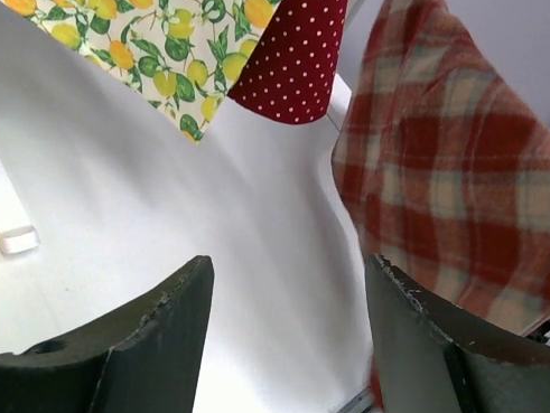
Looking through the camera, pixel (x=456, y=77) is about 0.37 meters away.
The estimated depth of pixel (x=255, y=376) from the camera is 0.45 meters.
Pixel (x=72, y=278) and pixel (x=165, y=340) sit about 0.37 meters from each other.
